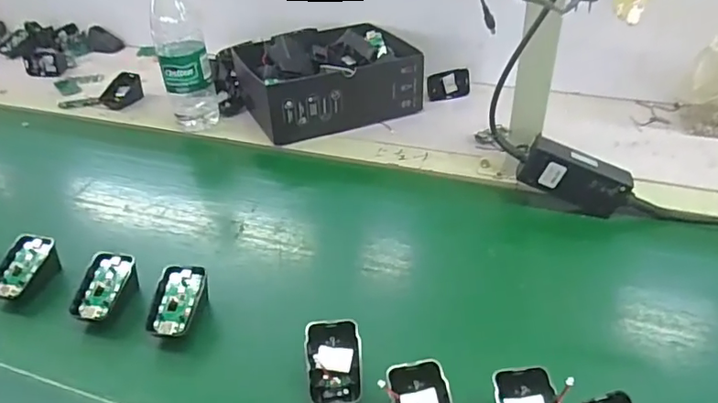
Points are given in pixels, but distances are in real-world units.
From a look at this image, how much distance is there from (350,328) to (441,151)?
34.4 cm

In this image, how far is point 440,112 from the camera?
82.8cm

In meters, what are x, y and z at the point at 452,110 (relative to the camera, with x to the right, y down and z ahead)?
(0.144, -0.140, 0.833)

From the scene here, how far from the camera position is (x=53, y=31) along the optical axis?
1142 mm

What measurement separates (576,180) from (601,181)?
25mm

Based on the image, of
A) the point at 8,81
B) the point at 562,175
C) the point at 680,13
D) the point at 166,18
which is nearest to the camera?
the point at 562,175

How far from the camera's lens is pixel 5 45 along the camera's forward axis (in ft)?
3.654

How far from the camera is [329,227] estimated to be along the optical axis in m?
0.627

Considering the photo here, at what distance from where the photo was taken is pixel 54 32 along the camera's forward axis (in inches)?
44.95

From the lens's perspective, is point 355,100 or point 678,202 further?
point 355,100

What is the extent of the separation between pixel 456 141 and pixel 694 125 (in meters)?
0.334

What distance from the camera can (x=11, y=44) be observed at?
1.116 metres

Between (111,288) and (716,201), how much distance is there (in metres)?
0.663

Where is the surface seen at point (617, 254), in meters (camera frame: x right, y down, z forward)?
(0.307, 0.062, 0.644)

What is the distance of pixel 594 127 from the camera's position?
79.0 centimetres

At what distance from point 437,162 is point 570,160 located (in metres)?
0.175

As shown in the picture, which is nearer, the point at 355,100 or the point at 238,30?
the point at 355,100

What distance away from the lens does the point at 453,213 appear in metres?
0.672

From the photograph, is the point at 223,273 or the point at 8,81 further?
the point at 8,81

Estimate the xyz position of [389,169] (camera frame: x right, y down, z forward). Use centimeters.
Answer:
(4.0, -4.1, 70.8)

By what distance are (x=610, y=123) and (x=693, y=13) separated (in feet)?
0.638

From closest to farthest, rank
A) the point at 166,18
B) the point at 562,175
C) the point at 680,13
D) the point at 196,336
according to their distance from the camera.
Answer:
the point at 196,336 < the point at 562,175 < the point at 166,18 < the point at 680,13

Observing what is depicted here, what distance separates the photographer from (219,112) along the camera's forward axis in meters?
0.841
